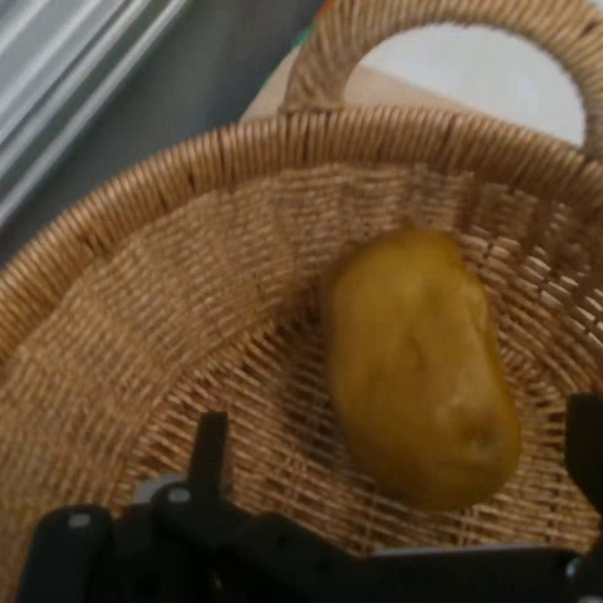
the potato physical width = 2.1in
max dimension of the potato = 3.6in
